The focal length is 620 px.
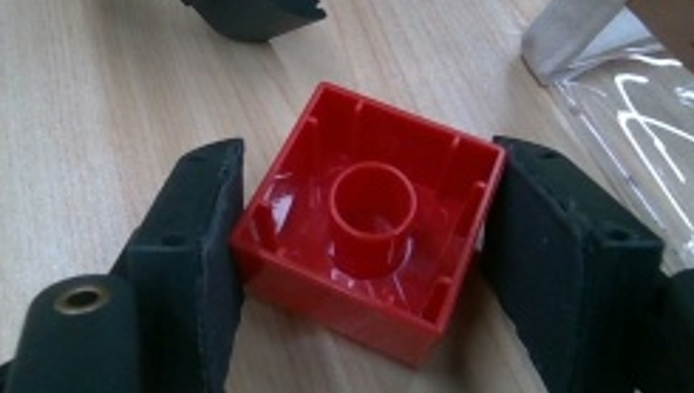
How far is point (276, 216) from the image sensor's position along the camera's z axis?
87 millimetres

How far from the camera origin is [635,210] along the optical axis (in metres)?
0.12

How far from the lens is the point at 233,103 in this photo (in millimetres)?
124

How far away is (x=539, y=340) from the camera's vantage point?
80 mm

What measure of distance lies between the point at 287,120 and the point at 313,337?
0.04 m

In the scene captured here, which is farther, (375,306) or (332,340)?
(332,340)

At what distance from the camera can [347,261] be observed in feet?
0.28

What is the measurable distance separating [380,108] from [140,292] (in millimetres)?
41

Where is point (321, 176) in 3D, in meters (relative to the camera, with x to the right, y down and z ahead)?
(-0.004, -0.003, 0.096)

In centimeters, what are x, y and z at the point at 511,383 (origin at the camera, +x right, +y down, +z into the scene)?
(2.6, 3.0, 10.3)

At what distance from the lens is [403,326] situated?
78 millimetres

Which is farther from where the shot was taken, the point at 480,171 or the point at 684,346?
the point at 480,171

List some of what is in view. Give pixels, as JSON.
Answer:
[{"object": "red building block", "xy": [369, 236]}]

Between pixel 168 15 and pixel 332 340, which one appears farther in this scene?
pixel 168 15

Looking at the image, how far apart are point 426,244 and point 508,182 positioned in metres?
0.01

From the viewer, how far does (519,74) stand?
5.20 inches

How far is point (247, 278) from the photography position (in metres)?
0.09
